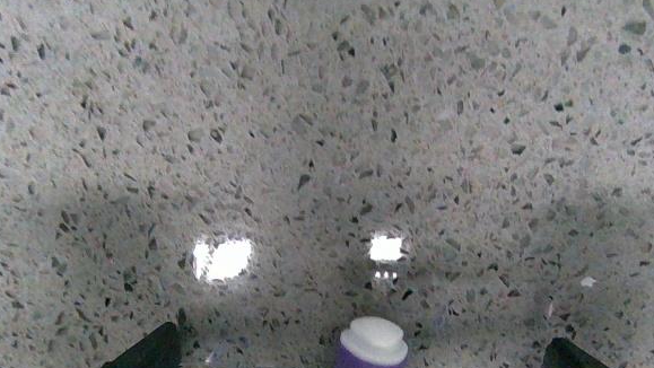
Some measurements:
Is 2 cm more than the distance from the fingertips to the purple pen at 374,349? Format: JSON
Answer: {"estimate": true}
